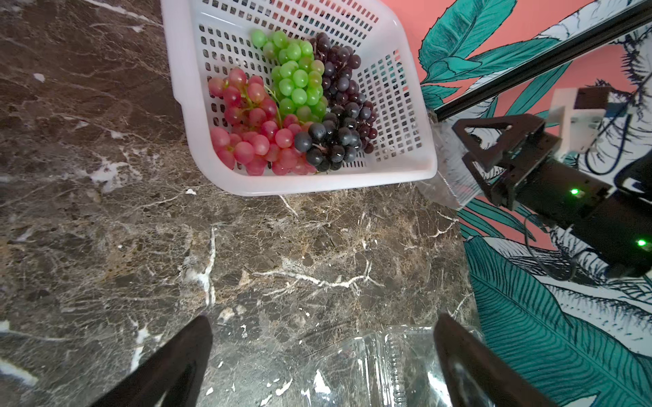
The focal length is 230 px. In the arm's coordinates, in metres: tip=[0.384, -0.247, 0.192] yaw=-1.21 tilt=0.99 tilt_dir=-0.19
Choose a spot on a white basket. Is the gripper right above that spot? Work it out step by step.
White basket: at (209, 27)
Going straight down, the gripper lands at: (209, 300)
Error right in the image ~ -0.045 m
Error up in the image ~ 0.285 m
Image right, in the arm's axes = (cos(yaw), sin(yaw)) = (cos(-1.21), sin(-1.21)) = (0.353, -0.936)
Image up, in the arm's axes = (-sin(yaw), cos(yaw)) = (0.936, 0.353)
Move = error right * image right + error up * image up = -0.045 * (0.353, -0.936) + 0.285 * (0.936, 0.353) = (0.251, 0.143) m
Goal = tip + move = (0.384, -0.247) + (0.251, 0.143) = (0.635, -0.104) m
Length of the move = sqrt(0.251**2 + 0.143**2) = 0.289 m
Lined up (within 0.02 m)? 0.289 >= 0.02, so no
